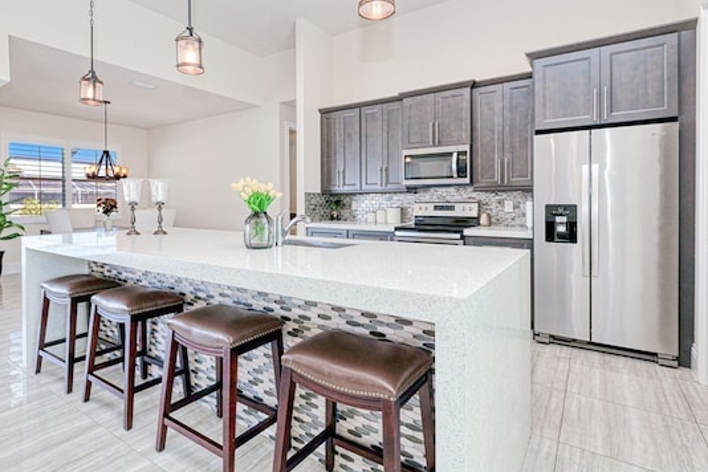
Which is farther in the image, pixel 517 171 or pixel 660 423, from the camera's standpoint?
pixel 517 171

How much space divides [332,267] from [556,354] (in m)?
2.46

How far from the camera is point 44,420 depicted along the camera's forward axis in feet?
6.87

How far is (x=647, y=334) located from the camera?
9.79 ft

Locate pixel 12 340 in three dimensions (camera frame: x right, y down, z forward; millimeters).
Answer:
(-2908, 885, 3301)

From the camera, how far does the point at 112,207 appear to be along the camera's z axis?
298 cm

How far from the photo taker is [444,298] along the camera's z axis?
1056mm

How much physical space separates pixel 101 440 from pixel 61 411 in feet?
1.54

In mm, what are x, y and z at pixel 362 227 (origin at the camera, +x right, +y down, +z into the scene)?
(87, -97, 4485)

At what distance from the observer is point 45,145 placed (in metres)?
6.89

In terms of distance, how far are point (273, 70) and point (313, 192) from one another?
2.23 metres

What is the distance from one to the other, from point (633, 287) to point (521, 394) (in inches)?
71.1

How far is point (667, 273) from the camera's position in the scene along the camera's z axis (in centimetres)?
291

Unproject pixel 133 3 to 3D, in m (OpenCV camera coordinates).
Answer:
(-2.42, -2.54, 4.26)

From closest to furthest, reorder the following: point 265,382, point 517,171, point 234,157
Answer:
point 265,382
point 517,171
point 234,157

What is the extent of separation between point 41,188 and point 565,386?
830cm

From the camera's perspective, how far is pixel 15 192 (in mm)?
6548

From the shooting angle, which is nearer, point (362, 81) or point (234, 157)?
point (362, 81)

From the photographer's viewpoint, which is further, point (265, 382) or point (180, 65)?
point (180, 65)

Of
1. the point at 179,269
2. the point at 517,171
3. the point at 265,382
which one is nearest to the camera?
the point at 179,269

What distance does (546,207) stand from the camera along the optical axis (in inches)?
131

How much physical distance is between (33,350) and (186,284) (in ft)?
4.62

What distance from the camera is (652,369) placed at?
2900 millimetres
